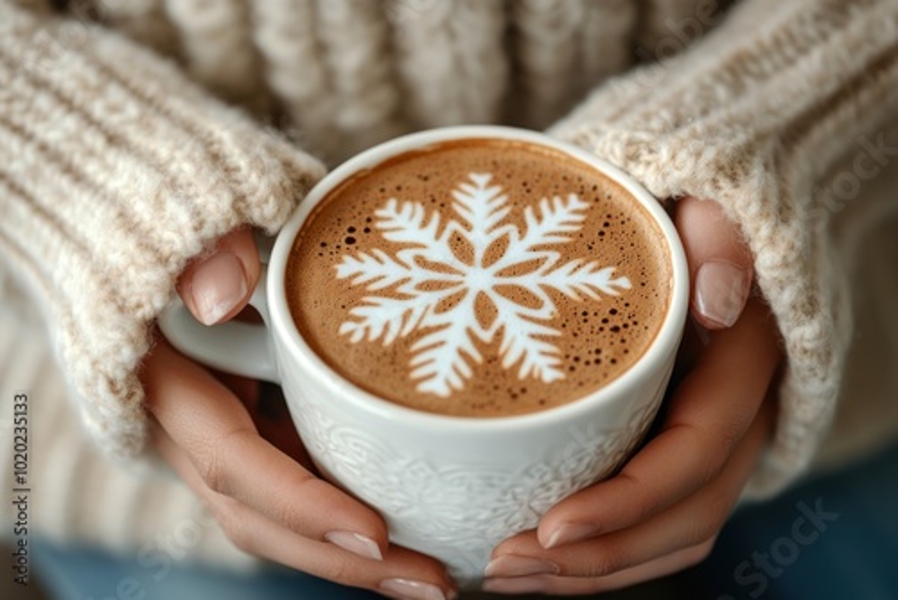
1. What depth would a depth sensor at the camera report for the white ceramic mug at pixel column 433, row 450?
33.4 centimeters
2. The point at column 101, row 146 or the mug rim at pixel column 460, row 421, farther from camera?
The point at column 101, row 146
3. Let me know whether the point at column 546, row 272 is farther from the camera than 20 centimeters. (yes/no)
Yes
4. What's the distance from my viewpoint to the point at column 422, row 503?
34.9 centimeters
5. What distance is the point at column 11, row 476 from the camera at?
47.4 centimeters
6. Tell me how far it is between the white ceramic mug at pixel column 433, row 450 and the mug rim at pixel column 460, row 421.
0.9 centimeters
